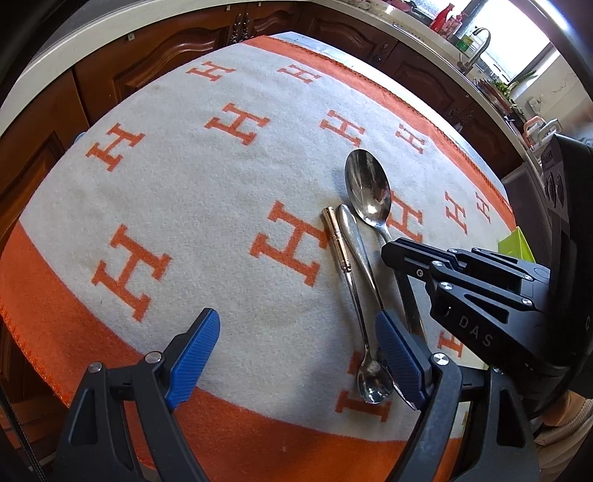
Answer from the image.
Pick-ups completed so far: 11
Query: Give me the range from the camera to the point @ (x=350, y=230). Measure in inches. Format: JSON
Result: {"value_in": 6.5}
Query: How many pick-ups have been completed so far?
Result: 11 pick-ups
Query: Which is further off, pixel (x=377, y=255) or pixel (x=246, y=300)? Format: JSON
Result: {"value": "pixel (x=377, y=255)"}
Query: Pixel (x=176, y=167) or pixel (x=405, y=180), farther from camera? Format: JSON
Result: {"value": "pixel (x=405, y=180)"}
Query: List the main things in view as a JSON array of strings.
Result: ["patterned cloth", "metal cutlery", "black gripper with blue pads", "black robotic device", "wooden cabinets", "countertop", "tap", "window", "bright green object"]
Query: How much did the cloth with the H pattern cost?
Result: The photo can't show that.
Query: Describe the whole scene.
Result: A table in a kitchen is covered with a pale cloth that has an orange border and a pattern of orange letter H shapes. Some metal cutlery lies on it between black gripper parts, with another black robotic device on the right. Dark wooden cabinets, a pale countertop and a sink tap by a window are in the background.
